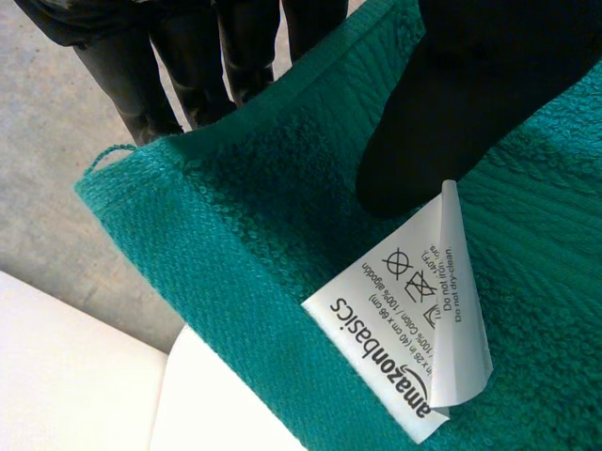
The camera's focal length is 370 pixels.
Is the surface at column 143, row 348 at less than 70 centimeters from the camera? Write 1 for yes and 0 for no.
1
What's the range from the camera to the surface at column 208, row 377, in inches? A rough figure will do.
15 inches
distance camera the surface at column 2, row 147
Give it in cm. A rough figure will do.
45 centimeters
